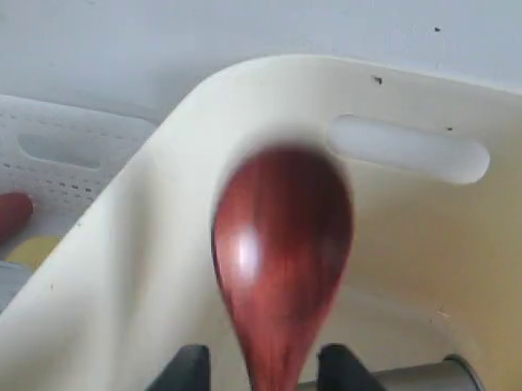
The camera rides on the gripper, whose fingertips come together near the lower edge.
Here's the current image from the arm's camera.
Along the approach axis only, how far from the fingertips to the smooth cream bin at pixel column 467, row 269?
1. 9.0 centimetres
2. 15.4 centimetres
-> 2. 15.4 centimetres
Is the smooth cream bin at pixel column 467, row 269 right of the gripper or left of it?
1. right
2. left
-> 1. right
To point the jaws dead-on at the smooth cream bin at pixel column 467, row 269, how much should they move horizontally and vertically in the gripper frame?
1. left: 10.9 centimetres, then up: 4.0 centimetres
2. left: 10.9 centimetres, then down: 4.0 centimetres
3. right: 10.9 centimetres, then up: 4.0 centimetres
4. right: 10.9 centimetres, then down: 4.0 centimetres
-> 4. right: 10.9 centimetres, then down: 4.0 centimetres
